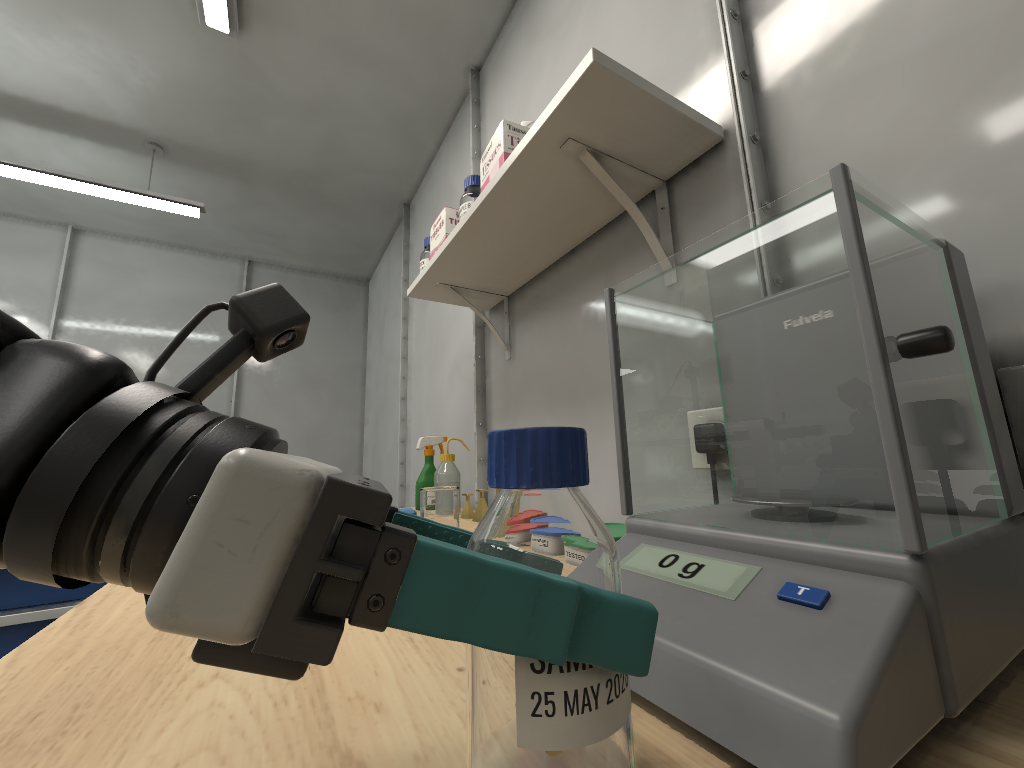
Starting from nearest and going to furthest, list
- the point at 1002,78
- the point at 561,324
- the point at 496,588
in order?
the point at 496,588 → the point at 1002,78 → the point at 561,324

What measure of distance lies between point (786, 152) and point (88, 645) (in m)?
0.908

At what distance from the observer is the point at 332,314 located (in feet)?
9.872

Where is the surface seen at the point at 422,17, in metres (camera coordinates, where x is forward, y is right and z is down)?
(1.311, -0.286, -1.172)

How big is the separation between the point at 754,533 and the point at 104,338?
3.275m

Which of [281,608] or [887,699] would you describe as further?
[887,699]

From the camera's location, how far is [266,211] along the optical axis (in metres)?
2.275

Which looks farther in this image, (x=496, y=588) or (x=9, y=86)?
(x=9, y=86)

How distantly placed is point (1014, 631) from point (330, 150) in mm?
2298

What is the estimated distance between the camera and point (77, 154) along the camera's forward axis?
1.828m

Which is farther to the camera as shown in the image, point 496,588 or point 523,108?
point 523,108

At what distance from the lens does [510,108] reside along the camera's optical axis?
4.145 feet

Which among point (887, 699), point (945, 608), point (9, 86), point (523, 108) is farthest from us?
point (9, 86)

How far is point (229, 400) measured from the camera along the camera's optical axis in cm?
260.3

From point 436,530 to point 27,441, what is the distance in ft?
0.485

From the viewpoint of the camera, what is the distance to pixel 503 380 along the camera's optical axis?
1.187m

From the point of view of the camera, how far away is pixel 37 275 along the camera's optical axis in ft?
7.425

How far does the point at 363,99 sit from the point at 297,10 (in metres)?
0.336

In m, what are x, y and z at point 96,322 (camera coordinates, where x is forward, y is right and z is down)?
(2.351, -2.382, -0.353)

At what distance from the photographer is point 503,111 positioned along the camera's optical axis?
130.5 centimetres

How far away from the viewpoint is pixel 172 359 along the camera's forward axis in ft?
8.186

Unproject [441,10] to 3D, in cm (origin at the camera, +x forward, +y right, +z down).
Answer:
(129.3, -22.2, -117.7)

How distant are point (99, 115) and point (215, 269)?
1145 millimetres
